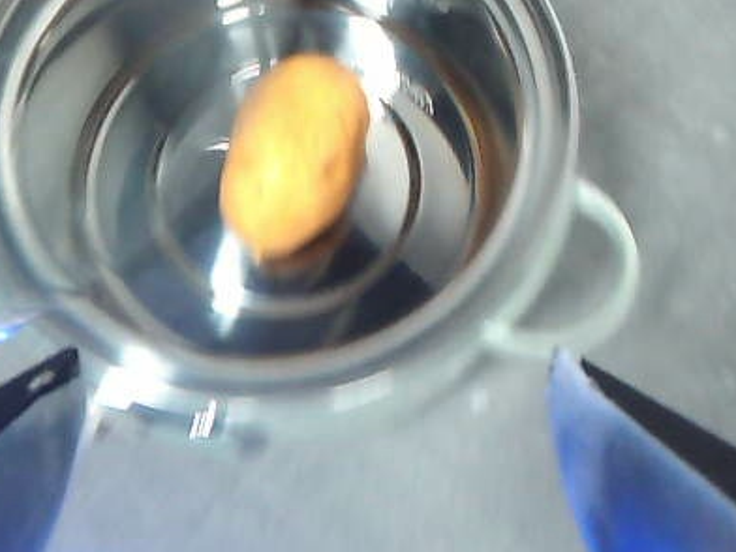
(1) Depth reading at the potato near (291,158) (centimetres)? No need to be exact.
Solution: It's about 34cm away.
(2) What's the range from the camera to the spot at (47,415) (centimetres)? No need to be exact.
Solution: 11cm from the camera.
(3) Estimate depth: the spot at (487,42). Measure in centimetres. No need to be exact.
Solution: It's about 34cm away.
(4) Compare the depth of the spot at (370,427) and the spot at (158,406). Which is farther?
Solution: The spot at (370,427) is the more distant one.
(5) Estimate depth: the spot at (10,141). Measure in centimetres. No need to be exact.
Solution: Somewhere near 33cm.
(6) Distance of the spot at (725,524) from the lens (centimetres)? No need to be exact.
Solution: Somewhere near 9cm.
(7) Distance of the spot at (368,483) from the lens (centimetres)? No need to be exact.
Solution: Around 42cm.
